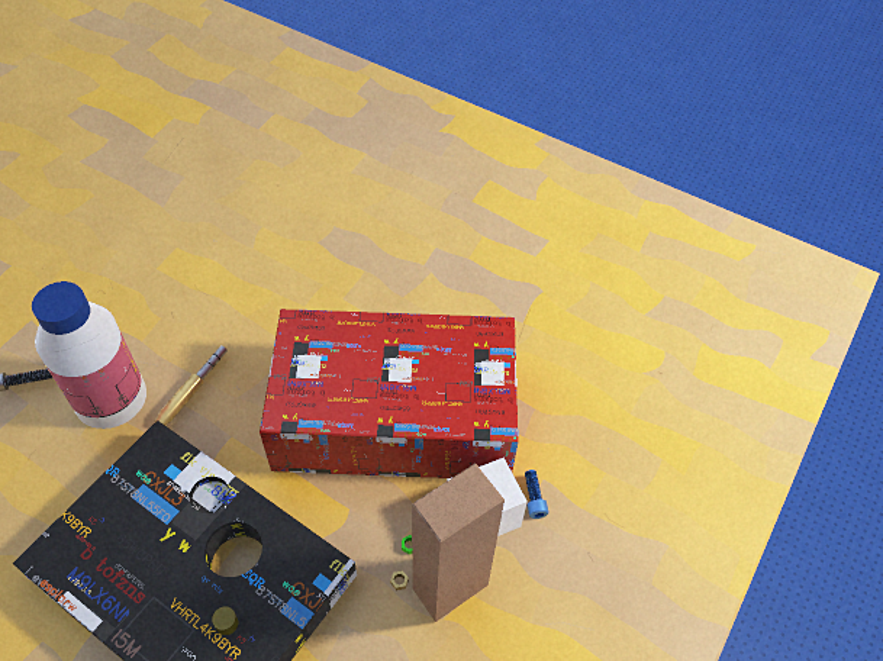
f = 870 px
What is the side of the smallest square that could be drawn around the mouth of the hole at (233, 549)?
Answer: ~3.4 centimetres.
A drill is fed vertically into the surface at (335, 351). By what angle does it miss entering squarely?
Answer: ~0°.
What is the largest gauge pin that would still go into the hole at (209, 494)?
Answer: ~2.5 centimetres.
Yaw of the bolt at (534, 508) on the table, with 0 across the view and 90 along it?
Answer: ~83°.
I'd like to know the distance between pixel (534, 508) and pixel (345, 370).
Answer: ~14.6 centimetres.
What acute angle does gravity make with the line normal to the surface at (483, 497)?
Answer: ~0°.
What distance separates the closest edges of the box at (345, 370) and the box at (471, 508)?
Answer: ~5.0 centimetres.
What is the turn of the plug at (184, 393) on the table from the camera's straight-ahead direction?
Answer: ~28°.
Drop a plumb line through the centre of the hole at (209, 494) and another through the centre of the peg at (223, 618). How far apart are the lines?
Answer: ~8.1 centimetres.
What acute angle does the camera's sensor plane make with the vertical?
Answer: ~55°.
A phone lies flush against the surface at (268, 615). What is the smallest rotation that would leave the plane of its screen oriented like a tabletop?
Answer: ~0°.
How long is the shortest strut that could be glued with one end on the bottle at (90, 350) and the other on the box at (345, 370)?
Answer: ~9.4 centimetres.
